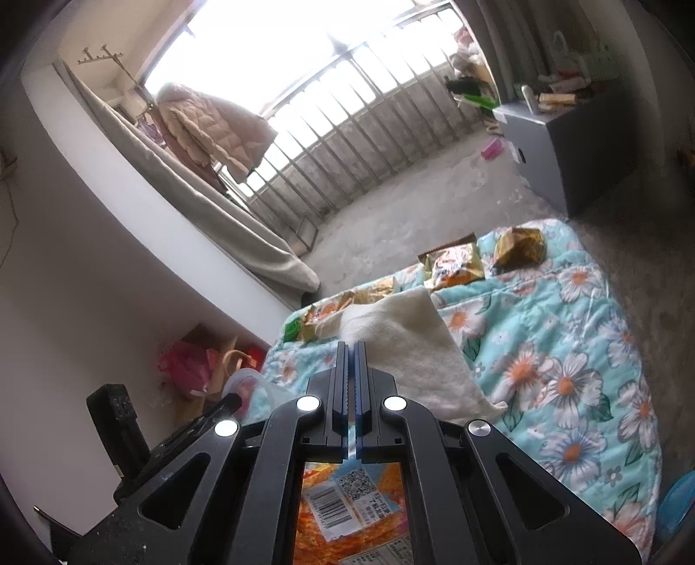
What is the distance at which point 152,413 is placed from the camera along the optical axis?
917 millimetres

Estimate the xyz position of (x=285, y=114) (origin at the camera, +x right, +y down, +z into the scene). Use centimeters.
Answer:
(-54.2, -132.5, 170.4)

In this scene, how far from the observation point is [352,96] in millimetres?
1619

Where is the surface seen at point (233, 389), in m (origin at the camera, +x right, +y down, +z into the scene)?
(-0.125, 0.106, 0.240)

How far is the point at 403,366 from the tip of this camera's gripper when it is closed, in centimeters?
2.5

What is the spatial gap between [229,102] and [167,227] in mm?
1075

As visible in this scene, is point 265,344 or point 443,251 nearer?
point 443,251

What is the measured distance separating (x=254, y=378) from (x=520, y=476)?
24.5cm

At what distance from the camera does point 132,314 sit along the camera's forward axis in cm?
94.2

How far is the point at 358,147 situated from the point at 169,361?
1.917m

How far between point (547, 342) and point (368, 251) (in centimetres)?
136.0

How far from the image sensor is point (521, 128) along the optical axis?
69.9 cm

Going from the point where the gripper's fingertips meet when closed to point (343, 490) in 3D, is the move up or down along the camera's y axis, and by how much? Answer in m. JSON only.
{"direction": "down", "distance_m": 0.127}

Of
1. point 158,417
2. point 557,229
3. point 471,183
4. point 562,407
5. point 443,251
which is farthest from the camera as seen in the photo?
point 471,183

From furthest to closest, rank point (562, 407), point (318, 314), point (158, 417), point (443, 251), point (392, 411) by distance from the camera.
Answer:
point (158, 417)
point (318, 314)
point (443, 251)
point (562, 407)
point (392, 411)

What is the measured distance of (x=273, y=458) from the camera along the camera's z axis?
0.178ft

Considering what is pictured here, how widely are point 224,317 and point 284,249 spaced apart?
25.54 inches

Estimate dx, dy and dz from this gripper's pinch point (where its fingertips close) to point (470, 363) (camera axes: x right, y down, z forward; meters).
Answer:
(0.117, 0.042, 0.119)

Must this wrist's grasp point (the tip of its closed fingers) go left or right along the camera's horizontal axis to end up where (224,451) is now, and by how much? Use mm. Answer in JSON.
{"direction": "left", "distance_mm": 35}

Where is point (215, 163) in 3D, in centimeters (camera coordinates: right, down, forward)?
(-97.3, -84.9, 153.1)

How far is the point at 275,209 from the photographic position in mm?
2288

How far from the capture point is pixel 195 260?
40.51 inches

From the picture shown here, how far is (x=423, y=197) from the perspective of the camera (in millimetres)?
1537

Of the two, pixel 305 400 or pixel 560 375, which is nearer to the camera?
pixel 305 400

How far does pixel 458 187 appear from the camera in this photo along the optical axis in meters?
1.363

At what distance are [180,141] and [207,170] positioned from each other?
0.286m

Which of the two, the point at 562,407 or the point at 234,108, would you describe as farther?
the point at 234,108
